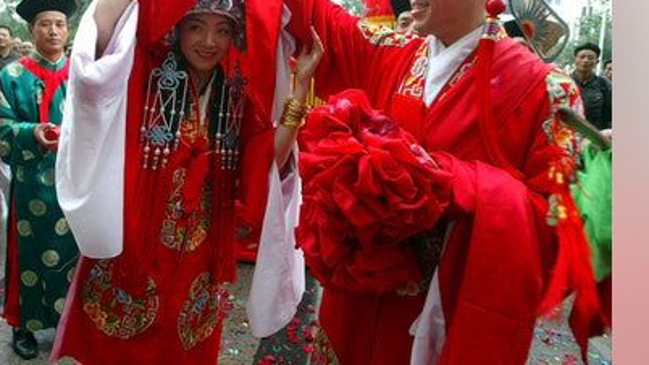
dist the teal robe at (33, 196) to the spot at pixel (556, 273) (metres)? Number only. -> 2.08
dist the spot at pixel (163, 71) to the spot at pixel (401, 191) (metres)? Number only. -> 0.95
How much further from the camera does the teal robe at (33, 196) appear to be than the spot at pixel (556, 273) (metres)? Number only. -> 1.13
In terms of depth, which comes first from the camera: the spot at pixel (163, 71) or the spot at pixel (401, 191)? -> spot at pixel (401, 191)
